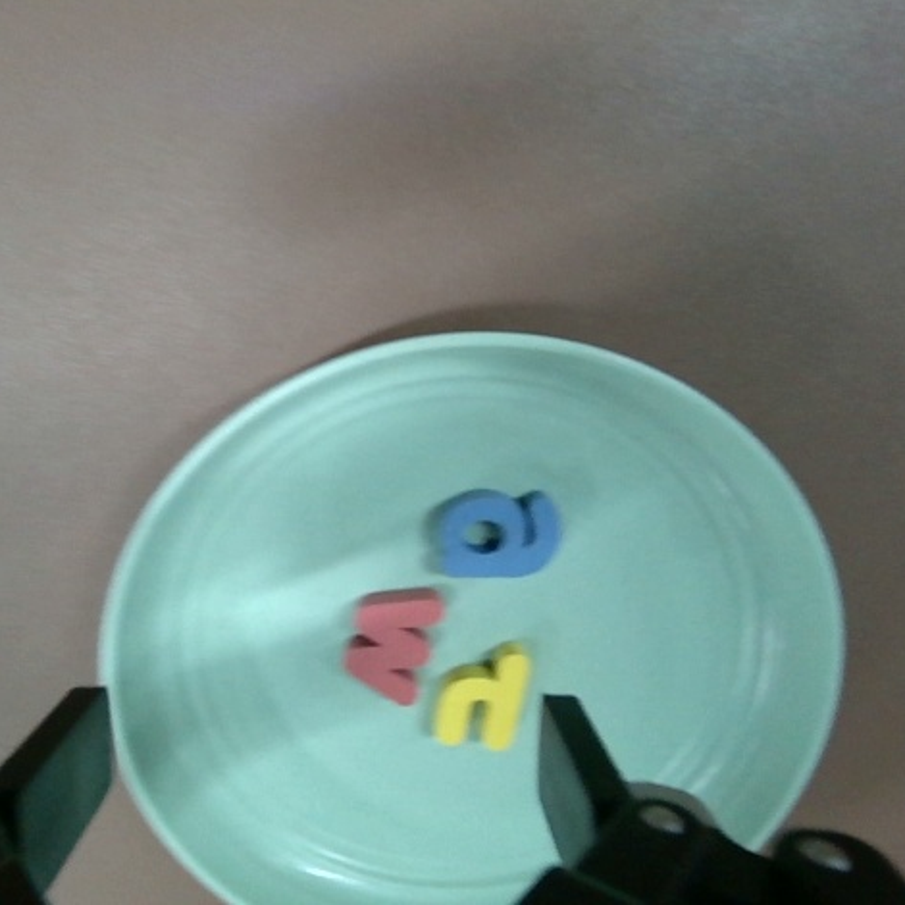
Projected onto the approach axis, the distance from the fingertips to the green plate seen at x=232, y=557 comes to two inches.
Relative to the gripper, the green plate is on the left.
